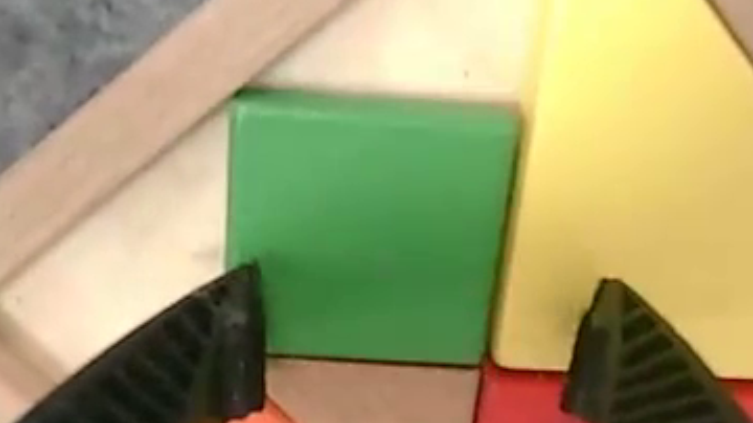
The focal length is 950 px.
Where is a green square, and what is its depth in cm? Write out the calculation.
Position in the image: (375, 227)
Edge pixels: (227, 218), (503, 237)
Span in pixels = sqrt((503 - 227)**2 + (237 - 218)**2) = 277 px
True span ~ 3.7 cm
Distance = focal length * true span / span in pixels = 950 * 3.7 / 277 = 12.7 cm
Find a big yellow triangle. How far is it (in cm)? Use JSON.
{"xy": [685, 191], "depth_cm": 12.7}
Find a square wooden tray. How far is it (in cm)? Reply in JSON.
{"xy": [289, 3], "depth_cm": 11.8}
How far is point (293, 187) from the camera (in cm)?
12.5
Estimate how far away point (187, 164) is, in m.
0.13
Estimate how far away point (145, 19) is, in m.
0.13
